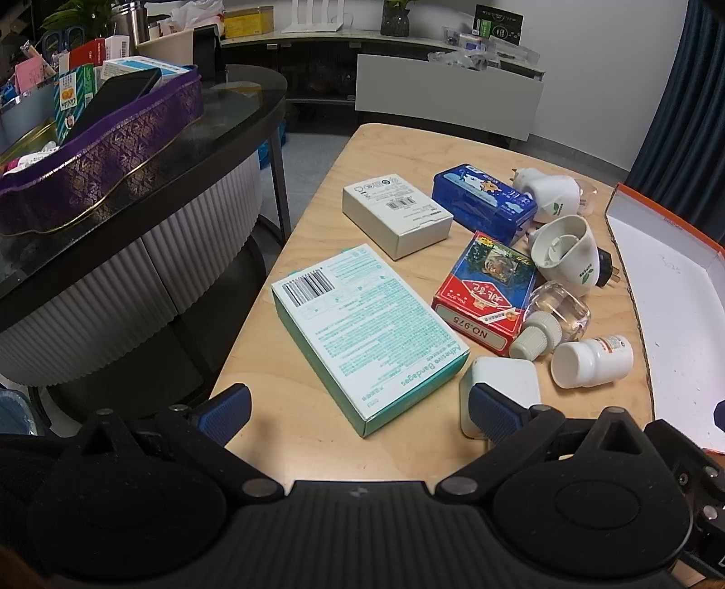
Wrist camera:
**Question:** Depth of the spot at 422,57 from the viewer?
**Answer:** Approx. 88.6 cm.

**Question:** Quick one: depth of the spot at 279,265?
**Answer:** Approx. 25.1 cm.

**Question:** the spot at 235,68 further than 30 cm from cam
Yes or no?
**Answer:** Yes.

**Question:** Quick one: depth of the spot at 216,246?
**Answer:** Approx. 40.6 cm.

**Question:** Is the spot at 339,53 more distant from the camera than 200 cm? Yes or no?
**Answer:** No.

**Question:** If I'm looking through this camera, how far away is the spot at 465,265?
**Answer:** Approx. 23.2 cm.

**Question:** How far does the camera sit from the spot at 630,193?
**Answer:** Approx. 30.3 cm.

